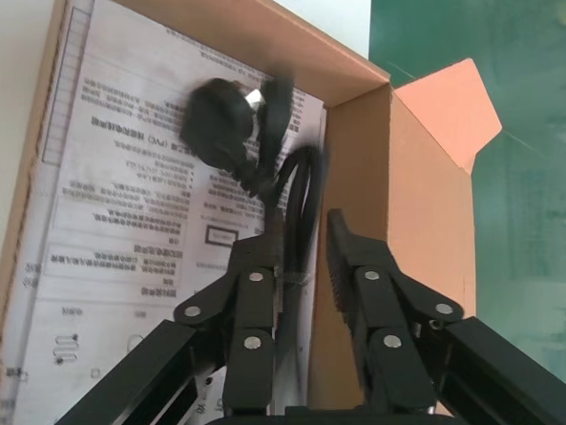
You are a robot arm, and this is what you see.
i need the depth for the spot at column 241, row 190
I need it in millimeters.
Approx. 210 millimeters

For this image, determine the depth of the spot at column 241, row 63. I need it in millimeters.
Approx. 220 millimeters

Say which is more distant from the camera: the printed sheet at pixel column 125, row 224 or the spot at column 439, row 329.
The printed sheet at pixel column 125, row 224

Depth to the spot at column 210, row 338, please. I need it in millimeters.
Approx. 96 millimeters

Give me the depth of the spot at column 44, row 420. I need it in millimeters.
Approx. 146 millimeters

Can you tell how far the spot at column 482, row 391 is from the camera in millimeters?
Approx. 82 millimeters

